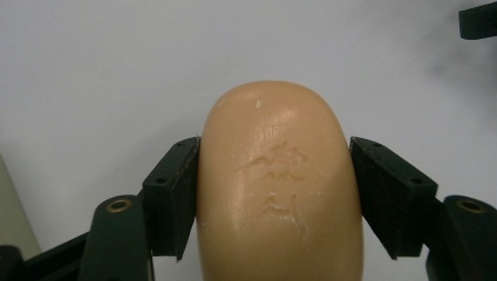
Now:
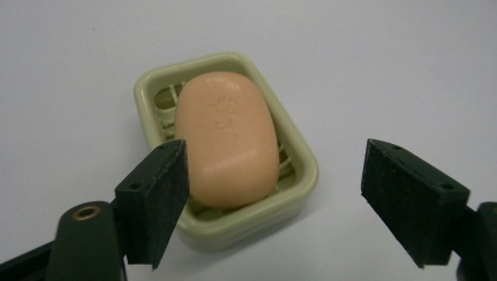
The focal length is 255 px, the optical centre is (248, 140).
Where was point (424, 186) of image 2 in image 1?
on the gripper
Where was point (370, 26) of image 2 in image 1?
[179, 32]
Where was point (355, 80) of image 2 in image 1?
[144, 114]
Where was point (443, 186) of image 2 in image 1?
on the gripper
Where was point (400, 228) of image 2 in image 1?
on the gripper
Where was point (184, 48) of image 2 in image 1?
out of view
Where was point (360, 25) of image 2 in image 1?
[166, 33]
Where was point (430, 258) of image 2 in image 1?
on the gripper
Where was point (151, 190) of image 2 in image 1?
on the gripper
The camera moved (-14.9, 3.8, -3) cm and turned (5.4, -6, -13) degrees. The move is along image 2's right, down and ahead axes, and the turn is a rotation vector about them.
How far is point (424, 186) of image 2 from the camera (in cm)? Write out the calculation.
Same point in image 1: it moves with the camera, so can't triangulate
Depth: about 7.0 cm
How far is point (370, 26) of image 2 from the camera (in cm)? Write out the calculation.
Same point in image 1: (179, 32)
Lens distortion: small
Without the rotation = (179, 32) rotated by (-5.4, 6, 13) degrees = (231, 52)
Shift in x = 231 - 370 = -139 px
Pixels from centre = 231 - 248 = -17 px
Depth = (focal length * move right - pixels from centre * move ahead) / shift = (255 * (-14.9) - (-17) * (-3)) / (-139) = (-3799.5 - 51) / (-139) = -3850.5 / (-139) = 27.7 cm
